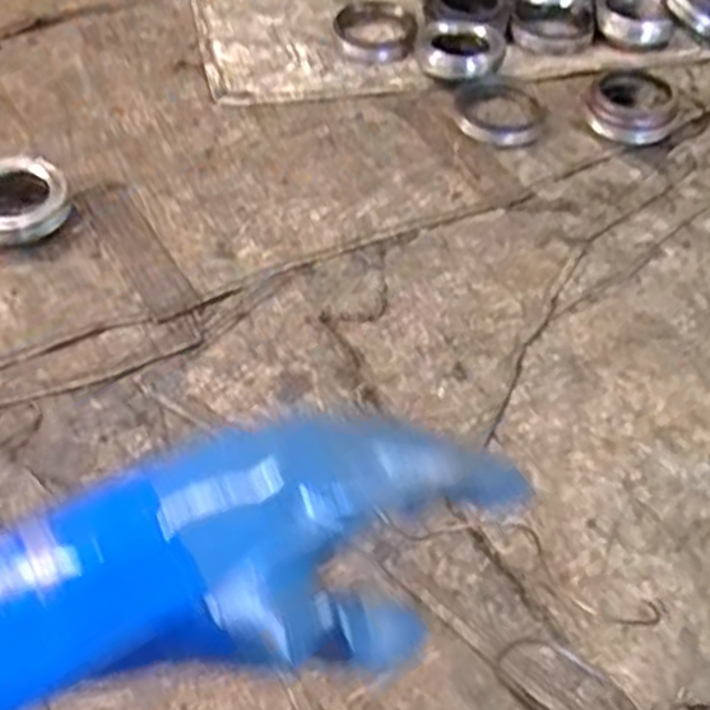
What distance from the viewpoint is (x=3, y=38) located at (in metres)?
1.53

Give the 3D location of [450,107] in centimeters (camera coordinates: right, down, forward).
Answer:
(15.6, -40.3, 149.1)

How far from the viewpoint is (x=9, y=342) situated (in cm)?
110.7

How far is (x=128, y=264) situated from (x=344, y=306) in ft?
0.99

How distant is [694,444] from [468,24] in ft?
2.79

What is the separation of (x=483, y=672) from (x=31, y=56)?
3.997 ft

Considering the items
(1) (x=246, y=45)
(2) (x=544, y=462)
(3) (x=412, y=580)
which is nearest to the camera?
(3) (x=412, y=580)

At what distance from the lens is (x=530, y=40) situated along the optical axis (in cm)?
165.0

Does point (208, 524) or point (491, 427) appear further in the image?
point (491, 427)

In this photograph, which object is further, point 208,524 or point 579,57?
point 579,57

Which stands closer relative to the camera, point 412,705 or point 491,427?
point 412,705

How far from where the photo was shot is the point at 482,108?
4.910ft

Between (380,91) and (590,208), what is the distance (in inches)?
16.31

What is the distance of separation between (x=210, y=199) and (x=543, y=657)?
0.78m

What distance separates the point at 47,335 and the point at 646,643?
791mm

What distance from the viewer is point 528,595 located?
95.0 cm

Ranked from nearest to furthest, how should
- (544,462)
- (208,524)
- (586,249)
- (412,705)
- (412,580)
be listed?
(208,524) → (412,705) → (412,580) → (544,462) → (586,249)

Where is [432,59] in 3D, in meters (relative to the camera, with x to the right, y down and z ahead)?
(0.131, -0.500, 1.549)

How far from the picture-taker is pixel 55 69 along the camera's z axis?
1476 mm

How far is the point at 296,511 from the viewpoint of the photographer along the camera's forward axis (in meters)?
0.32

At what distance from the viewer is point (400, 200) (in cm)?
136.2

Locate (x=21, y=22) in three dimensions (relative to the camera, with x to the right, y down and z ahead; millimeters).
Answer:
(-577, -573, 1553)

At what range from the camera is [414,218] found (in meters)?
1.34
